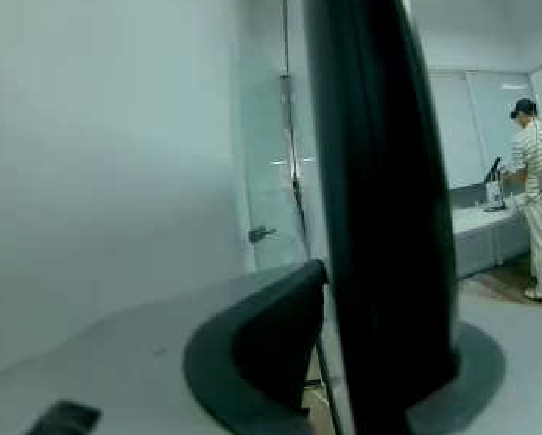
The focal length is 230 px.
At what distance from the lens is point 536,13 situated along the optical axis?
0.857 metres

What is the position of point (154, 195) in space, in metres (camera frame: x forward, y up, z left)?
(0.673, 0.050, 0.329)

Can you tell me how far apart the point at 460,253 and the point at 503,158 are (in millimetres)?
1189

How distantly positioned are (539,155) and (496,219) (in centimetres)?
63.3

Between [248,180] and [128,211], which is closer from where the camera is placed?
[128,211]

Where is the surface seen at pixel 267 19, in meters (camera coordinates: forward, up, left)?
(1.828, 1.904, 0.158)

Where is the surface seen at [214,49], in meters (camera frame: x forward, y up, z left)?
(1.058, 0.849, 0.351)

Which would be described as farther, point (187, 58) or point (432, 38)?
point (432, 38)

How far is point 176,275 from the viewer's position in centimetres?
75.0

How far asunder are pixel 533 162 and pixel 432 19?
1.901 m

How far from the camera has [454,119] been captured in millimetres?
1721

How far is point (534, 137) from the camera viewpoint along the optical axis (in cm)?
100.0

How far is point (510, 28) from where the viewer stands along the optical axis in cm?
130.4

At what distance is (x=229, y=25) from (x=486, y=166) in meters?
2.740

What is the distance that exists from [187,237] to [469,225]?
1.846 m

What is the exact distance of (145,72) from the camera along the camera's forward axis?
0.586m

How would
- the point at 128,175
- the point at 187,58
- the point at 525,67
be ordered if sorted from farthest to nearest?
the point at 525,67
the point at 187,58
the point at 128,175

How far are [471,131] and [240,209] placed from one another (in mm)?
2336

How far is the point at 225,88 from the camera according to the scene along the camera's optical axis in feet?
4.096

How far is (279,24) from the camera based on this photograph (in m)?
1.819

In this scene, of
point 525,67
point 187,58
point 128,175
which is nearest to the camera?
point 128,175

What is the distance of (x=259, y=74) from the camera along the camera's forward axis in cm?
166.0

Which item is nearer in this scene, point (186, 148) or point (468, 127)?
point (186, 148)
